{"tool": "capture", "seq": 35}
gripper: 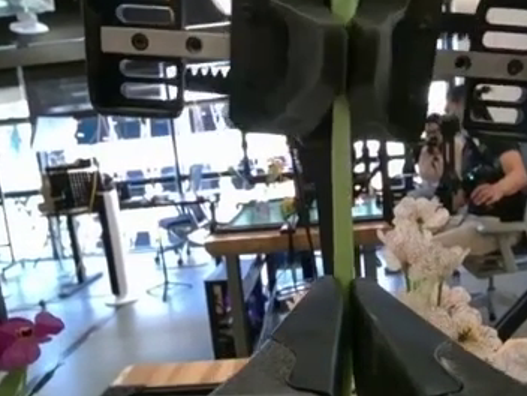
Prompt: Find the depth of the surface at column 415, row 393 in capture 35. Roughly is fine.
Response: 6 cm.

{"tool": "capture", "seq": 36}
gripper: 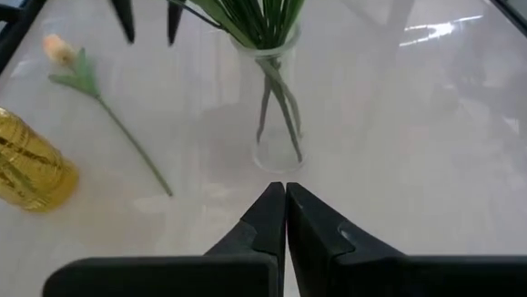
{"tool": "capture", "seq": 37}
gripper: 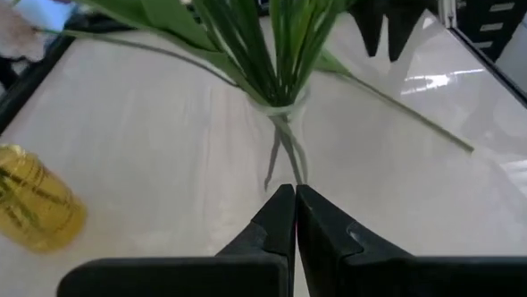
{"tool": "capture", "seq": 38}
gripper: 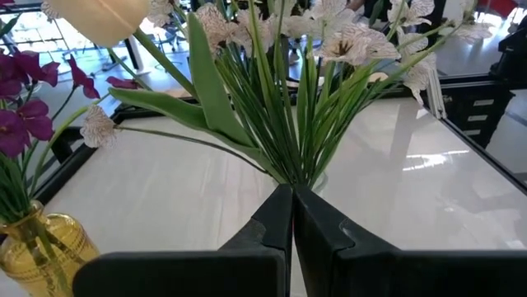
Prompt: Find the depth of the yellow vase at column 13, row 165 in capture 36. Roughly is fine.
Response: 26 cm.

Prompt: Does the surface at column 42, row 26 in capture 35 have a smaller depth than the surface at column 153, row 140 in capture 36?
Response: Nope.

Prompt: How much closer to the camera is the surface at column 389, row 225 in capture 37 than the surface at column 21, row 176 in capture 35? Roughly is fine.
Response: 396 cm.

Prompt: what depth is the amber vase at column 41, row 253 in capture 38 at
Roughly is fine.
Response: 25 cm.

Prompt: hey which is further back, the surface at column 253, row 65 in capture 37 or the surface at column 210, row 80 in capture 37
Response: The surface at column 210, row 80 in capture 37.

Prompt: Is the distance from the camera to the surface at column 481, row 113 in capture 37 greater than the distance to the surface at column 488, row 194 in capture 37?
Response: Yep.

